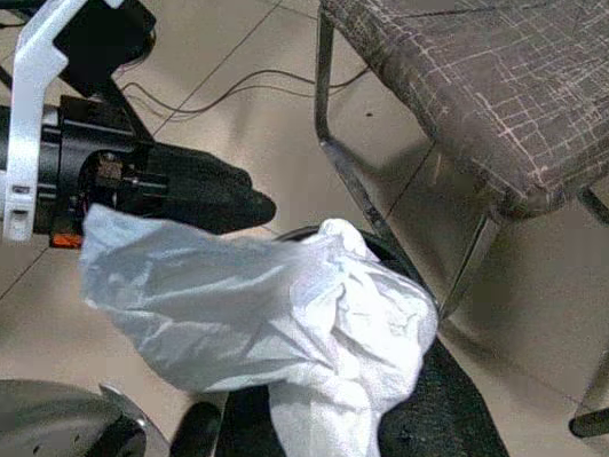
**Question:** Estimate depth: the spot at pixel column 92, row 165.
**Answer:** 18.0 cm

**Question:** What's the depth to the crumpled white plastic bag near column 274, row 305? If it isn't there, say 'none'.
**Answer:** 6.7 cm

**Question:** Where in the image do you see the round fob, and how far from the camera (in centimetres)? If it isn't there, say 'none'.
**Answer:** none

